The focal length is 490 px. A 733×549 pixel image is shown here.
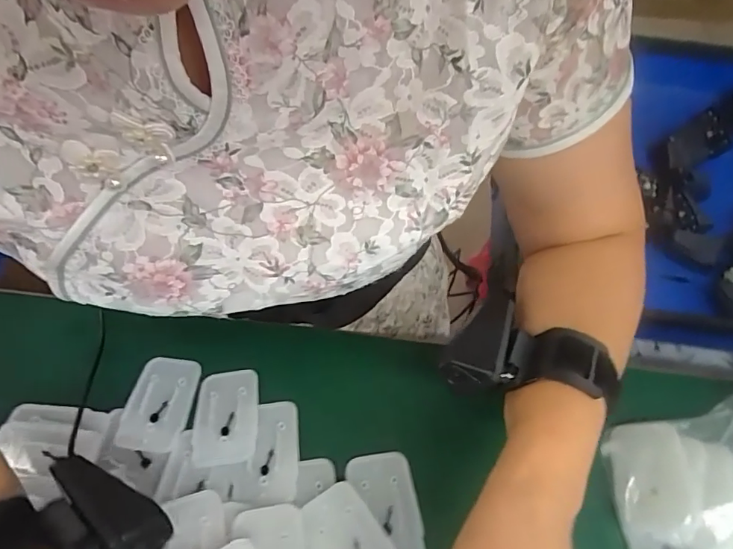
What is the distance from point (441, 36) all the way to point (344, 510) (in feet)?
0.913

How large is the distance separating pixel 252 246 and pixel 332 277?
0.152 feet

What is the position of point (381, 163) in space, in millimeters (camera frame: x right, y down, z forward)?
(7, -53, 235)

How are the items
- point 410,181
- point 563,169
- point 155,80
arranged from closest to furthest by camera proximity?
1. point 155,80
2. point 410,181
3. point 563,169

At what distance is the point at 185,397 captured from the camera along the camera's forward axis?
35.9 cm

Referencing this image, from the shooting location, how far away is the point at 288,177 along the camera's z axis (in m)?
0.240

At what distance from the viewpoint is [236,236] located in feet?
0.828

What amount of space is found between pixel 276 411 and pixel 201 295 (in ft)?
0.401

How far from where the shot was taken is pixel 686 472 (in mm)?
312

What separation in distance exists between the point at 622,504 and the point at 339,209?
0.855ft

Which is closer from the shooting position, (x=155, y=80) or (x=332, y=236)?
(x=155, y=80)

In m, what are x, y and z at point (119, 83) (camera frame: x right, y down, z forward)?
(-0.093, -0.072, 0.184)

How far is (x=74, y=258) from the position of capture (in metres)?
0.228

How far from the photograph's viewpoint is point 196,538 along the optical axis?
30.1cm

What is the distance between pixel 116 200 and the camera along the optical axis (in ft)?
0.741

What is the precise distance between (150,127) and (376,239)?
0.388 feet

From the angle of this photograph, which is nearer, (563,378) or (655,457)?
(563,378)

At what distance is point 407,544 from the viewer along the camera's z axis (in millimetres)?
313

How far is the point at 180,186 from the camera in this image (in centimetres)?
23.4

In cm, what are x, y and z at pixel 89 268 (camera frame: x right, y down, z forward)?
(-13.2, -0.3, 23.4)

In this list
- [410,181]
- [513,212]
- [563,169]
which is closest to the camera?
[410,181]

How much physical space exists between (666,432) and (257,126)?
0.322 m

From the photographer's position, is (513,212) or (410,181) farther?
(513,212)
